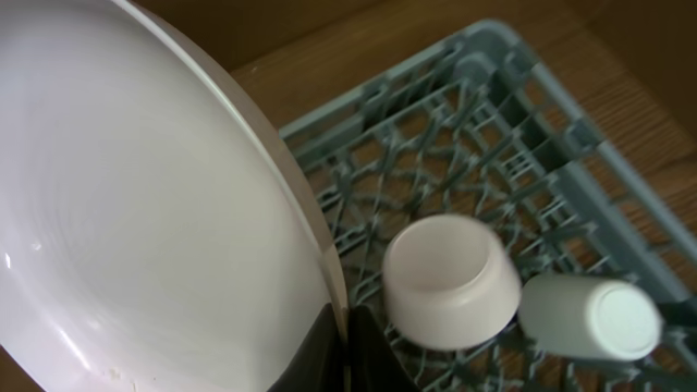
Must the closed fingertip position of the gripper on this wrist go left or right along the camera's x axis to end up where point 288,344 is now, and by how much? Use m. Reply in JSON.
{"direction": "left", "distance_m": 0.020}

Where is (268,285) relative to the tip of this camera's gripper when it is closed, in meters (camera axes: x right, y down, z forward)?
(-0.027, -0.003, 0.029)

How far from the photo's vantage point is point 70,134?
12.7 cm

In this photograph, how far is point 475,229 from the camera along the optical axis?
28.8cm

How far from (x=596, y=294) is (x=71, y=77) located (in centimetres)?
33.8

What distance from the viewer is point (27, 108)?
12.5 centimetres

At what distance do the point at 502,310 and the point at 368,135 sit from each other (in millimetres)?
227

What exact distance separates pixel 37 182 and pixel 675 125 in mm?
597

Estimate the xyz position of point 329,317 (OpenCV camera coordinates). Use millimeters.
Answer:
(-4, 29, 84)

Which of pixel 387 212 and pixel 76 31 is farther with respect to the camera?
pixel 387 212

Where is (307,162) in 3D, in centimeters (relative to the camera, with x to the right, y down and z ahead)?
(-4.1, -3.5, 38.8)

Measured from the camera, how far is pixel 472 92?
16.20 inches

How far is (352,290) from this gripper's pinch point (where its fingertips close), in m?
0.279

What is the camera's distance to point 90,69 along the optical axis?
11.4 centimetres

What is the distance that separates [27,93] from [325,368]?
0.459ft

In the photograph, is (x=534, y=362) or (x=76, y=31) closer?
(x=76, y=31)

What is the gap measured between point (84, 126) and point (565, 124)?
0.370 m

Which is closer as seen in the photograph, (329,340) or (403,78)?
(329,340)

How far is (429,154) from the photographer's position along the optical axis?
1.314ft

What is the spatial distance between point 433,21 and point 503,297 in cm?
36.4

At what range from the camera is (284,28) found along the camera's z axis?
17.07 inches

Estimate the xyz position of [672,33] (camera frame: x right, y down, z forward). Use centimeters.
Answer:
(35.6, -17.6, 38.3)

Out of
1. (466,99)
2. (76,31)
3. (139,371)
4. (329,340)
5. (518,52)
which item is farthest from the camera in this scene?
(466,99)

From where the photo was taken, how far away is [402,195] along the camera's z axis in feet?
1.310

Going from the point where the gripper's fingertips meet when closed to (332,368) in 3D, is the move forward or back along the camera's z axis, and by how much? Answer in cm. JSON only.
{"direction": "back", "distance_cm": 3.1}

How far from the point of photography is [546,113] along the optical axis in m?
0.349

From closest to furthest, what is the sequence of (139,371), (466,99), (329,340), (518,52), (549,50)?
(329,340) → (139,371) → (518,52) → (466,99) → (549,50)
